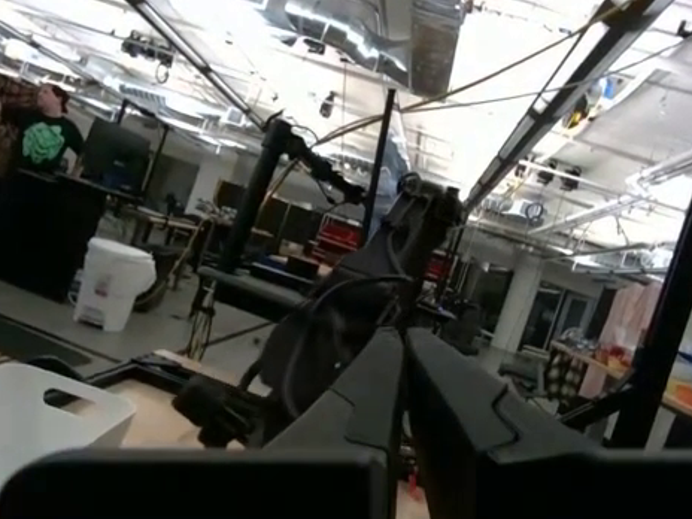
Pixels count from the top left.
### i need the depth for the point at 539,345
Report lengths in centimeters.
About 456.3 cm.

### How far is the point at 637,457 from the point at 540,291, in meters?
About 4.998 m.

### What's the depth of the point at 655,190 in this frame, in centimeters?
About 425.2 cm.

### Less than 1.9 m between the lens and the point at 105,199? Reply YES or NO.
NO.

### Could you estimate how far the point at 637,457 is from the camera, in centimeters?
About 3.5 cm.

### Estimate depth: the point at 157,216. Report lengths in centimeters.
About 445.7 cm.

